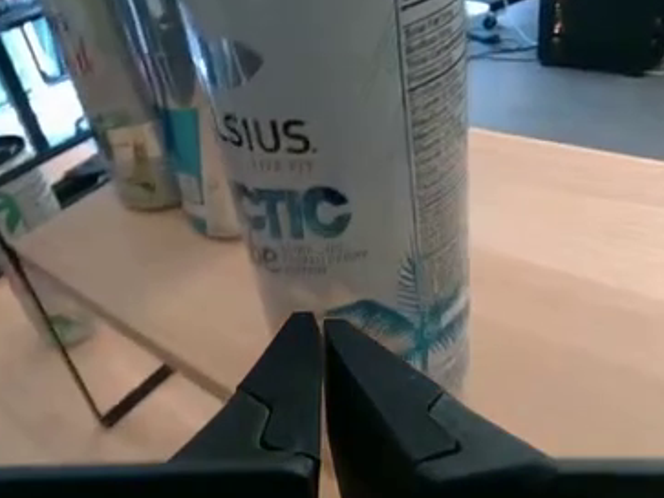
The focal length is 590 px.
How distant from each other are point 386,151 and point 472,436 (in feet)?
0.205

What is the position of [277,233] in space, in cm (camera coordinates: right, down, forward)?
(-1.2, -0.3, 12.7)

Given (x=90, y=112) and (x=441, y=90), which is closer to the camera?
(x=441, y=90)

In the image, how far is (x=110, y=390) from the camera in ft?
1.317

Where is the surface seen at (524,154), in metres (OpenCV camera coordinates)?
(0.090, -0.045, 0.290)

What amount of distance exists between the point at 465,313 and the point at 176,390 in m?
0.282

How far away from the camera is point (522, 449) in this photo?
6.4cm

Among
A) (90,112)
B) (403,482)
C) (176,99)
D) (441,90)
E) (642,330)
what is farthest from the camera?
(90,112)

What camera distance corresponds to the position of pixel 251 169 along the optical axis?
11.9 cm

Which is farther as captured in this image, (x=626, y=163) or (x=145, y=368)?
(x=145, y=368)

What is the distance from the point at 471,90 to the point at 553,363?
2647 millimetres

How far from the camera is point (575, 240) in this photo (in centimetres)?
23.5

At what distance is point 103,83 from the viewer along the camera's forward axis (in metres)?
0.251

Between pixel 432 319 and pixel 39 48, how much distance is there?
333.6 centimetres

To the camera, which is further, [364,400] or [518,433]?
[518,433]

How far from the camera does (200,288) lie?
242mm

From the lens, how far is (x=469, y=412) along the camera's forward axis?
0.233ft

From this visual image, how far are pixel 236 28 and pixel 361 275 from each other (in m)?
0.058

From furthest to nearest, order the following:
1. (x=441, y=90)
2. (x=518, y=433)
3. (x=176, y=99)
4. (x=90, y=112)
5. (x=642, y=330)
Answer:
(x=90, y=112), (x=176, y=99), (x=642, y=330), (x=518, y=433), (x=441, y=90)

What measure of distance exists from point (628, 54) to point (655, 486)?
113.93 inches

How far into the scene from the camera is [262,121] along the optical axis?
110 millimetres

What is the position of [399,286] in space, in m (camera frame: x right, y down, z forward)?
(0.015, 0.008, 0.136)

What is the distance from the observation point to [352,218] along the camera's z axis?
12.1cm
